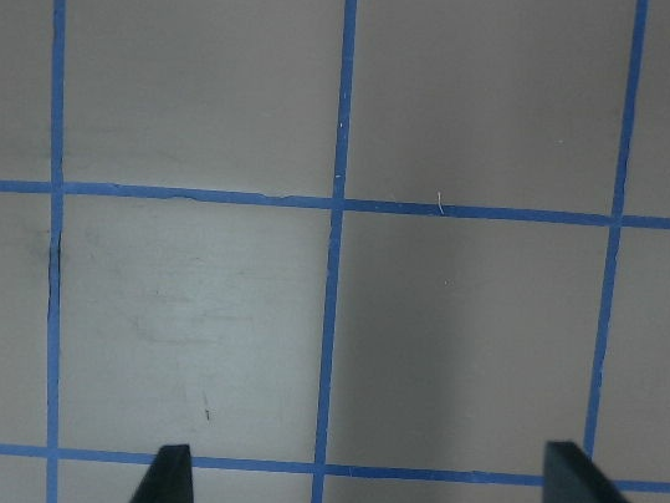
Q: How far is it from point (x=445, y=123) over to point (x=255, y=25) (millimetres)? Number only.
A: 179
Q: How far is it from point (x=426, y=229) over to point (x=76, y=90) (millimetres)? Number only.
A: 320
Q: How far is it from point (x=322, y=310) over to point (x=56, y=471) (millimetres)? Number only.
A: 282
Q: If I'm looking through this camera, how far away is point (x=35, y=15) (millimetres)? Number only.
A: 469
